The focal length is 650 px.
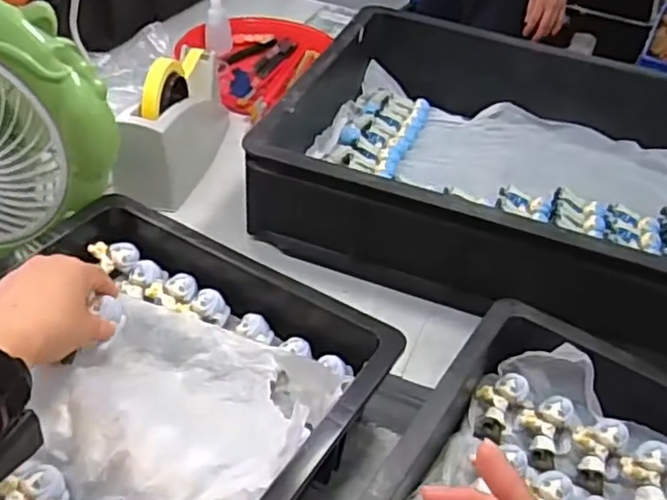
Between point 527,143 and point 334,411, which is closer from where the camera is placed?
point 334,411

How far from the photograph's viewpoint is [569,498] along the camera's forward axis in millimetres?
451

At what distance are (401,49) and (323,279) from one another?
40.4 centimetres

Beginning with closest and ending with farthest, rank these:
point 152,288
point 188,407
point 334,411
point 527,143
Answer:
point 334,411
point 188,407
point 152,288
point 527,143

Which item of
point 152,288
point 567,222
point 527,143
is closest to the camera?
point 152,288

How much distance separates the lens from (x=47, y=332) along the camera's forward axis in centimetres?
39.7

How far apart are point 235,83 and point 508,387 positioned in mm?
595

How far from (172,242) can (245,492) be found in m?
0.266

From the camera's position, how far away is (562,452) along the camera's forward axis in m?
0.504

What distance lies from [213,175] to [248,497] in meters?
0.466

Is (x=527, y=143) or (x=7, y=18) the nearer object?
(x=7, y=18)

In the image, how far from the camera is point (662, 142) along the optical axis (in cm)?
83.6

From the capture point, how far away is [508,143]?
86.3cm

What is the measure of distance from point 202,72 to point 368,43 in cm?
25.2

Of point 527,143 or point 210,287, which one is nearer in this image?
point 210,287

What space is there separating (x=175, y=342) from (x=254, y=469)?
14.2 cm

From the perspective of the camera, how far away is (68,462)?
1.453 feet

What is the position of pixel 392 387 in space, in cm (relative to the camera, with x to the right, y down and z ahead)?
(5.4, 12.7, 58.4)

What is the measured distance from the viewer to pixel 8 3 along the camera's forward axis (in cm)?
50.9

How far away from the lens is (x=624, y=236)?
0.715m

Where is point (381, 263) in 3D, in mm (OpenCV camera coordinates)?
(49, 17, 659)

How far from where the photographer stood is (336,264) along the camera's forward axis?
2.231 ft

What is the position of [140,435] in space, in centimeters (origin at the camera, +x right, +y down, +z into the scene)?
(-13.2, 12.9, 43.6)
